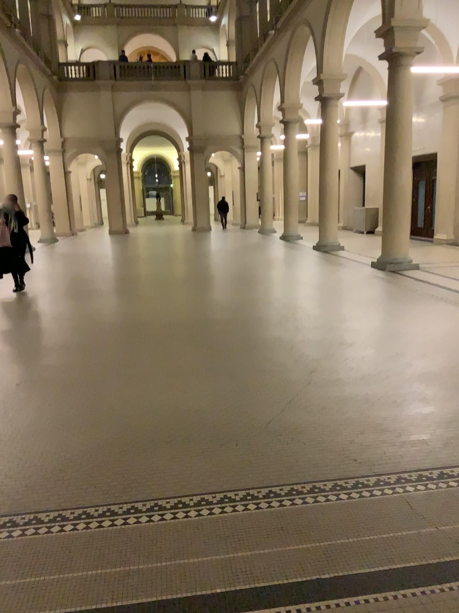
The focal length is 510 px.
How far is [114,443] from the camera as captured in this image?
3352 mm

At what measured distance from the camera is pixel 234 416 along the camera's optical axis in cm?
372

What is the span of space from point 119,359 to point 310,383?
1899mm

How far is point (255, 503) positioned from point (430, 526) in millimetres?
852

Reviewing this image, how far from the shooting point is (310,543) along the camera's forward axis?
2.33 metres

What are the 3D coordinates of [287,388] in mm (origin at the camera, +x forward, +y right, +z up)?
(4211, 484, -730)

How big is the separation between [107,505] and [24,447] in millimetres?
961

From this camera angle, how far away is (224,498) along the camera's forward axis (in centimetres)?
271

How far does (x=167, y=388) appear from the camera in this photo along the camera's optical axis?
4.27 metres

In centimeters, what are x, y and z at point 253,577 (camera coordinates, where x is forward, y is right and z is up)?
(214, 11, -117)

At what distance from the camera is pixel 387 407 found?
3752mm

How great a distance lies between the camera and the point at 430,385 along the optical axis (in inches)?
162

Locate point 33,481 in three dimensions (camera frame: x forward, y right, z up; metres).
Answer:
(2.91, -1.12, -1.04)

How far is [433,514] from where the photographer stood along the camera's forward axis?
2.49 meters

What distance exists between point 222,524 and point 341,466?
2.80 feet

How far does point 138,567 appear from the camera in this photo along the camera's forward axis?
2.22 meters

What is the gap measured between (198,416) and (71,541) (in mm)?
1459
